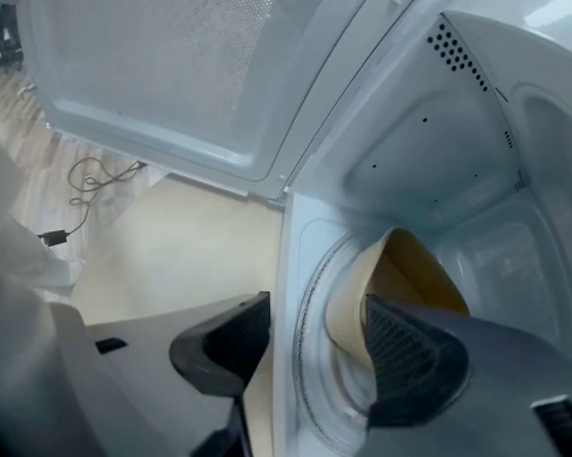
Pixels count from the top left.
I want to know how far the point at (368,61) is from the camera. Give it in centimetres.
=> 6.9 centimetres
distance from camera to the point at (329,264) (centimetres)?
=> 16.7 centimetres
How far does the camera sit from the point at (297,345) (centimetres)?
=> 13.2 centimetres
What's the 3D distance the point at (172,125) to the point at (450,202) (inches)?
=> 13.5 inches
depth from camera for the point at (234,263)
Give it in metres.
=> 0.185 metres
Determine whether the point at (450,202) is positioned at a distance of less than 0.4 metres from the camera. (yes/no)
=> yes
